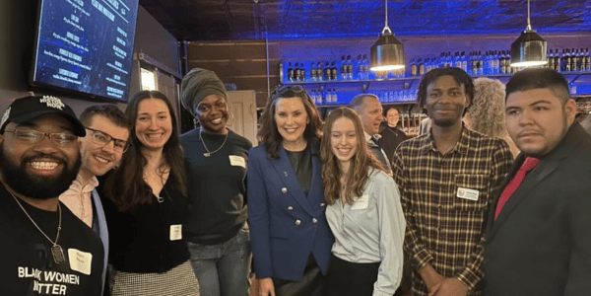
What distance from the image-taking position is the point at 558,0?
5.58 metres

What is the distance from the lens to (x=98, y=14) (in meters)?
2.90

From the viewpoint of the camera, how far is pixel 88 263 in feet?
4.39

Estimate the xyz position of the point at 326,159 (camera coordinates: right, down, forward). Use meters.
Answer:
(0.16, 0.06, 2.08)

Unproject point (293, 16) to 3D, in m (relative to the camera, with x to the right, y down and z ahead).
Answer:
(-0.04, -1.98, 5.91)

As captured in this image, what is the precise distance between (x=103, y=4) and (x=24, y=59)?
104 cm

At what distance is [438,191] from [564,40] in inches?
286

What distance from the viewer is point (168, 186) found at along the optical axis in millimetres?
2000

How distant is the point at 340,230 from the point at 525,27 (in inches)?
276

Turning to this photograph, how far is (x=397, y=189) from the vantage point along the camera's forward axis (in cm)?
196

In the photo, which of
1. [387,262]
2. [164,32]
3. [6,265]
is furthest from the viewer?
[164,32]

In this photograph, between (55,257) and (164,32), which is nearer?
(55,257)

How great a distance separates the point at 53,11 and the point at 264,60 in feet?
16.6

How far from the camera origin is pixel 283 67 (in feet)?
23.1

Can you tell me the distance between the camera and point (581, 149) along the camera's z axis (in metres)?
1.28

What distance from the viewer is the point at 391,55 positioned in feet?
13.1

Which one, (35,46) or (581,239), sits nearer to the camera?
(581,239)

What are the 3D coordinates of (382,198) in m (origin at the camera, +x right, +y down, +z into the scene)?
(0.42, 0.25, 1.90)

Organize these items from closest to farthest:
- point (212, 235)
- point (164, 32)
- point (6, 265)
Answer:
1. point (6, 265)
2. point (212, 235)
3. point (164, 32)

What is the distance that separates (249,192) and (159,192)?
472 millimetres

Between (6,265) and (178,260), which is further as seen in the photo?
(178,260)

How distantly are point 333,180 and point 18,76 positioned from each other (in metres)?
1.78

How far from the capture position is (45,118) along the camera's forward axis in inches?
49.9
